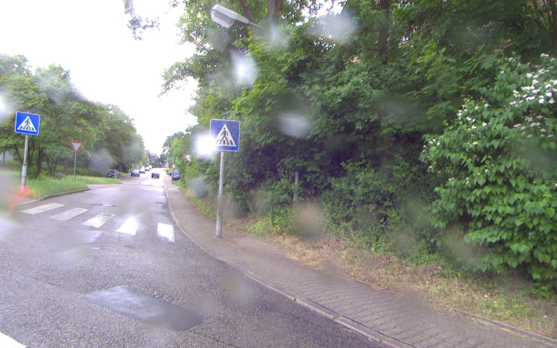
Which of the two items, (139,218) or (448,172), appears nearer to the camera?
(448,172)

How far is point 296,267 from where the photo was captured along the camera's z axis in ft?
25.5

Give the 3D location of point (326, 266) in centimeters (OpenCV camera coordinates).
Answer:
(99, 184, 802)

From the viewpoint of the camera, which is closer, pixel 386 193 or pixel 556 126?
pixel 556 126

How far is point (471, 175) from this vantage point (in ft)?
21.3

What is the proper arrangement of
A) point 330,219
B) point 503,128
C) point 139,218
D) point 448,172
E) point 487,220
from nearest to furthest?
point 503,128 → point 487,220 → point 448,172 → point 330,219 → point 139,218

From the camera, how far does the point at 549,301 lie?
18.7 feet

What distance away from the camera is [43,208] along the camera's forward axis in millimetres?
12750

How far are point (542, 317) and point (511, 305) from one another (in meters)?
0.47

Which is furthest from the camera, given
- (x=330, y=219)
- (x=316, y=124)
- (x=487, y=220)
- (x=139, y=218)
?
(x=139, y=218)

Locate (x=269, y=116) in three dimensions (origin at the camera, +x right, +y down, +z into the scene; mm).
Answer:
(-226, -1358, 9885)

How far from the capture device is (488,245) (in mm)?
6122

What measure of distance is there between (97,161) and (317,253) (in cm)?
7601

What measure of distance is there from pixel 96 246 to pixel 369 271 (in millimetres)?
5483

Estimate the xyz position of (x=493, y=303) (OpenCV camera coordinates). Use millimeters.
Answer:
(3169, 1846, 5815)

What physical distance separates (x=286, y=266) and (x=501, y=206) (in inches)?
151

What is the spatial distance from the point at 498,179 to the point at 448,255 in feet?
6.39

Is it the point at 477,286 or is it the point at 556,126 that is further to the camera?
the point at 477,286

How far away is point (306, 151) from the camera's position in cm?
1128

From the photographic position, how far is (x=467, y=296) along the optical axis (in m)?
6.06

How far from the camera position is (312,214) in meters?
10.7

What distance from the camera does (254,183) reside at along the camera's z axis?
41.9 feet

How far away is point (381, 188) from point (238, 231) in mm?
5242
